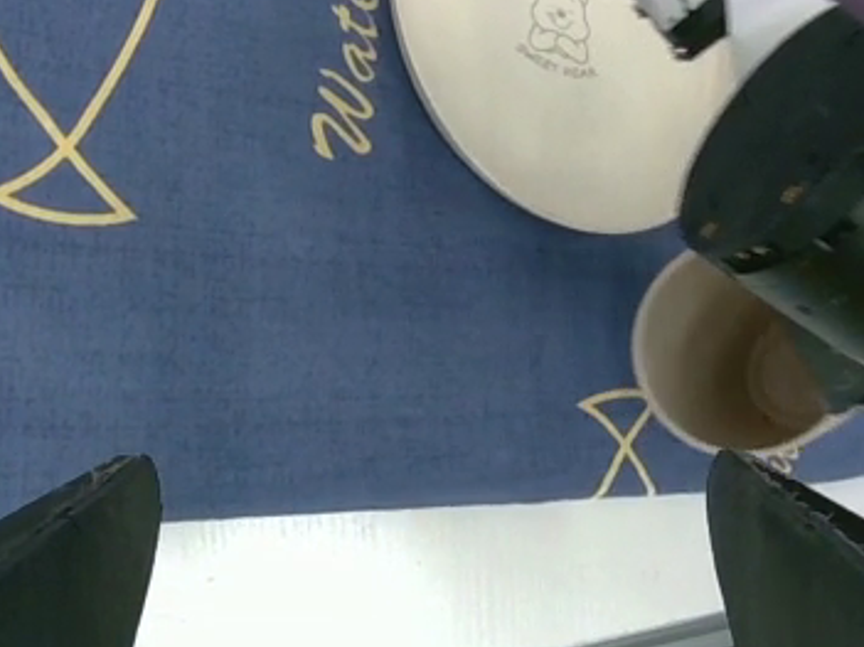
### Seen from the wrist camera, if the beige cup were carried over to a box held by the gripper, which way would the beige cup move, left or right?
left

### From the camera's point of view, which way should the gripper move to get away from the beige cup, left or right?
left

